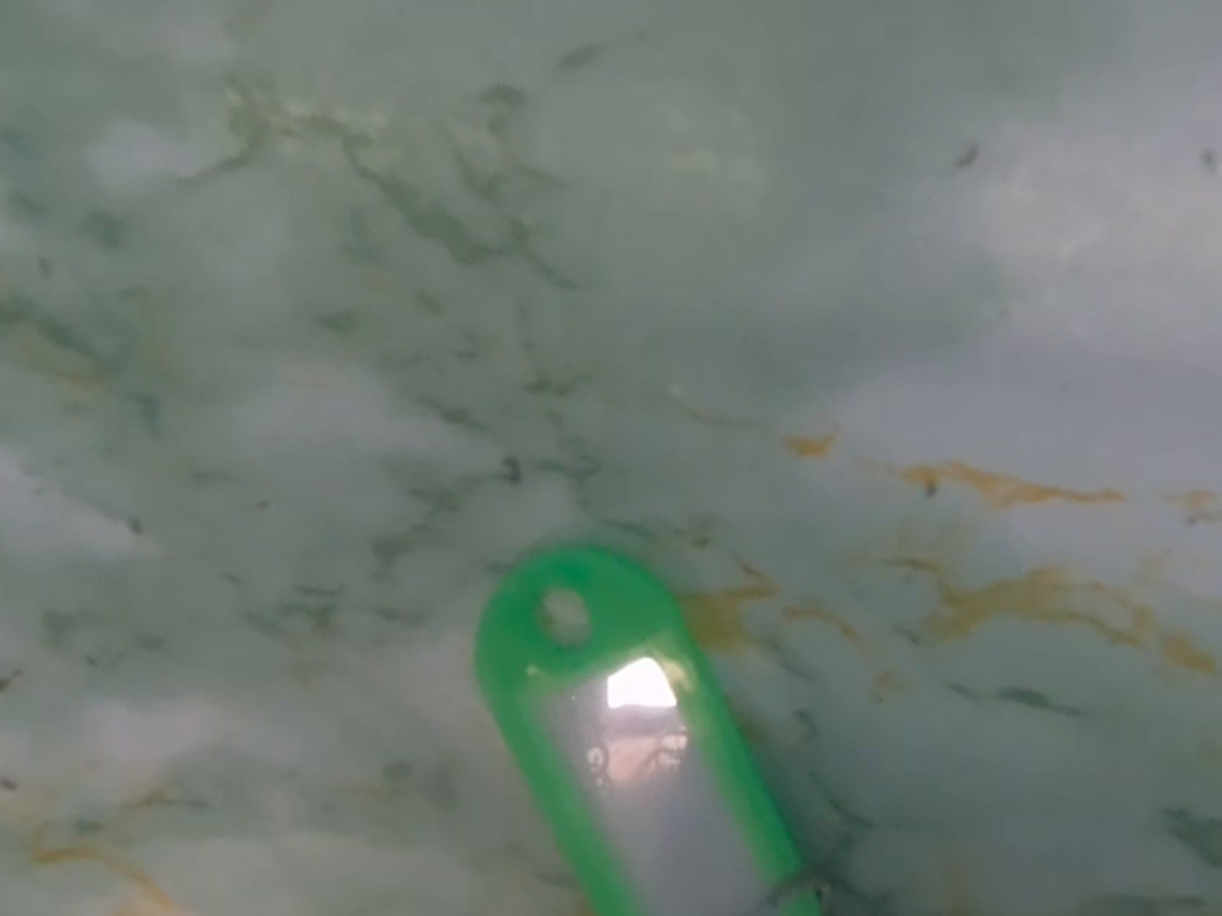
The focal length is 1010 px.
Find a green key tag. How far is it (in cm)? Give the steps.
Pixel: (595, 679)
Opposite edges: (552, 832), (741, 738)
Size in pixels = sqrt((741 - 552)**2 + (832 - 738)**2) = 211 px
Physical size ~ 2.1 cm
Depth = focal length * physical size / size in pixels = 1010 * 2.1 / 211 = 10.1 cm
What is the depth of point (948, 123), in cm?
8.3
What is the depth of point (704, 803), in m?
0.099
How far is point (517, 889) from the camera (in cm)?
10.9
